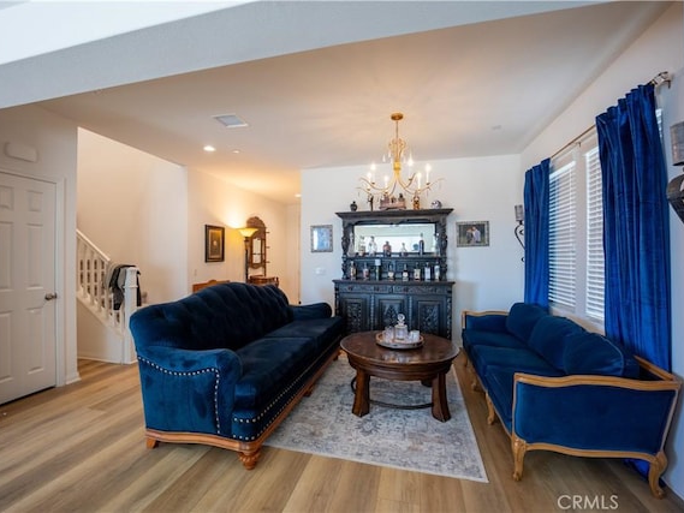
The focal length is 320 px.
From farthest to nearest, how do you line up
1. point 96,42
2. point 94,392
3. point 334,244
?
1. point 334,244
2. point 94,392
3. point 96,42

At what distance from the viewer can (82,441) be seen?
7.55ft

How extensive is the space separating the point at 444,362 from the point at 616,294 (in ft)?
4.15

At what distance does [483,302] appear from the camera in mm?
4868

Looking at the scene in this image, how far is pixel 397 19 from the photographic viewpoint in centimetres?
149

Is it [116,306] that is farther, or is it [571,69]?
[116,306]

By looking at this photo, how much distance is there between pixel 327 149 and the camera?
4375 mm

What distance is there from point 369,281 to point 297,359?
220 cm

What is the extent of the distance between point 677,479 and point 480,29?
286cm

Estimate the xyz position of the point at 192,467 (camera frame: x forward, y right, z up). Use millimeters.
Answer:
(2046, -956, -1353)

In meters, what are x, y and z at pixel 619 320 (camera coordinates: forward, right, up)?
(2.31, 1.91, -0.44)

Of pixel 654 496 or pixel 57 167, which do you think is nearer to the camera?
pixel 654 496

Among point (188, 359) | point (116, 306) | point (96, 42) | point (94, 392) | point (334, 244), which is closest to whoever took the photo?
point (96, 42)

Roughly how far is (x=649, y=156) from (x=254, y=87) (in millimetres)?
2828

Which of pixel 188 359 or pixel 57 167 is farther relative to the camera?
pixel 57 167

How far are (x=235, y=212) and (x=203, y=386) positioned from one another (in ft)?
16.0

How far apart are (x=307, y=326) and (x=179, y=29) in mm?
2958

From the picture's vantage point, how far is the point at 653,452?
189cm

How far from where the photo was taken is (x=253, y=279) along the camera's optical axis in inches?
271

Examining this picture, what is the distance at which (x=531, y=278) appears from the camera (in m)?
3.94

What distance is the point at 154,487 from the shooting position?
6.12ft

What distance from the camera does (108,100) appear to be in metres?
2.91

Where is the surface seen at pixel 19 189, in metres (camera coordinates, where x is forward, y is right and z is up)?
(2.97, -3.05, 0.64)
